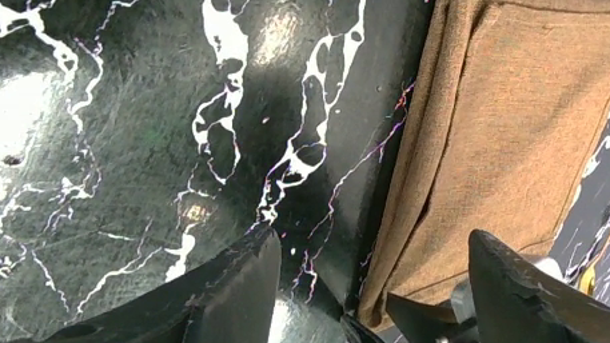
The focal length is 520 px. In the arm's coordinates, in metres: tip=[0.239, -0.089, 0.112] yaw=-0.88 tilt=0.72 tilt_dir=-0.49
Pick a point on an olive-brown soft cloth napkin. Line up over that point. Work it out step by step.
Olive-brown soft cloth napkin: pixel (525, 66)
Where the gripper would land: (221, 99)
Gap right in the image ≈ 0.185 m
Gap up in the image ≈ -0.029 m (measured in the arm's xy plane; from this camera angle, the point appears above the landing spot)
Image right, in the arm's axes = (cos(yaw), sin(yaw)) = (cos(-0.88), sin(-0.88)) = (0.637, -0.771)
Image up, in the arm's axes = (-sin(yaw), cos(yaw)) = (0.771, 0.637)
Move = gap right · image right + gap up · image up = 0.185 · (0.637, -0.771) + (-0.029) · (0.771, 0.637) = (0.095, -0.161) m
New position = tip + move = (0.239, -0.089) + (0.095, -0.161) = (0.334, -0.250) m
Distance to move = √(0.095² + (-0.161)²) = 0.187 m
Lined up already (within 0.02 m)? 0.187 ≥ 0.02, so no
